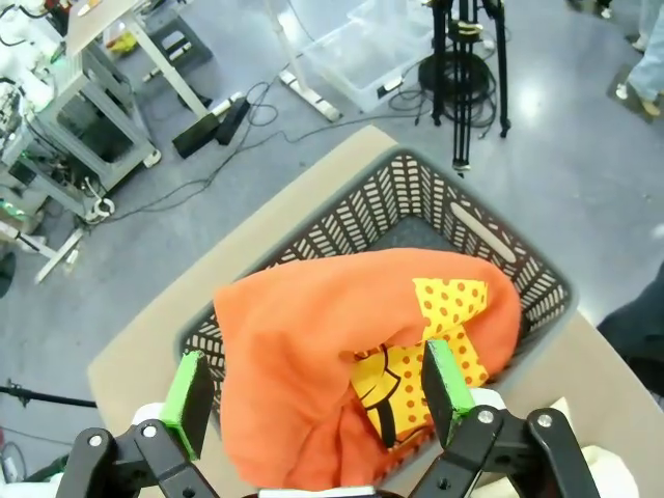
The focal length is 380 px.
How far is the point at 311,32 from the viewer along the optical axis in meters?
2.00

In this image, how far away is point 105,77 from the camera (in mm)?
1734

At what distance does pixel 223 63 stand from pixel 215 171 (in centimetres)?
92.5

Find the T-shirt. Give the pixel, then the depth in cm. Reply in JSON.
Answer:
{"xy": [312, 354], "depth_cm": 23.3}

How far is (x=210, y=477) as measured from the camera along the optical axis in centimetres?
39.5

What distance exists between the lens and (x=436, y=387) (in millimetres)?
118

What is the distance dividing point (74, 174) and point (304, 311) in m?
2.18

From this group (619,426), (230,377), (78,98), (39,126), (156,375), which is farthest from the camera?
(78,98)

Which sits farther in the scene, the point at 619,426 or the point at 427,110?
the point at 427,110

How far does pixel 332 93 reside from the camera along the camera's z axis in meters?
1.76

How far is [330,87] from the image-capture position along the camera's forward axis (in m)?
1.79

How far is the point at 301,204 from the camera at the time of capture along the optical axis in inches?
19.84

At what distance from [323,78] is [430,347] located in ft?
6.43

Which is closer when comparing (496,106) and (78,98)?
(496,106)

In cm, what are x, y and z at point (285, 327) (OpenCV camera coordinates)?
(-3.0, 4.5, 24.1)

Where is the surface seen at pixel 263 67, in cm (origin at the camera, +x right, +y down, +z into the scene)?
(-41.0, -111.6, 200.3)

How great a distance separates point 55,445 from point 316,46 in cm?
256.1

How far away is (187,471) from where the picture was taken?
77 mm
